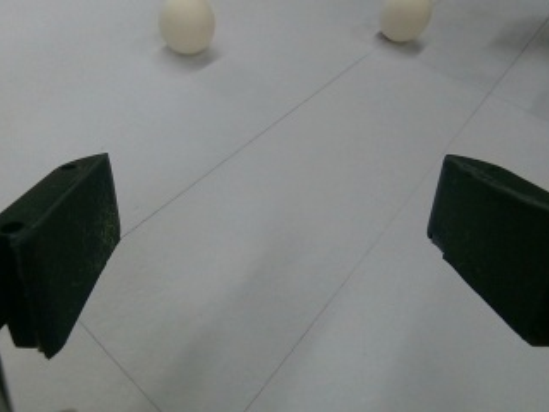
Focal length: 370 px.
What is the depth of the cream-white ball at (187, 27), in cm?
25.1
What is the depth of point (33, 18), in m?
0.28
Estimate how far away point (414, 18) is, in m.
0.29
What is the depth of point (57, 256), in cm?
7.1
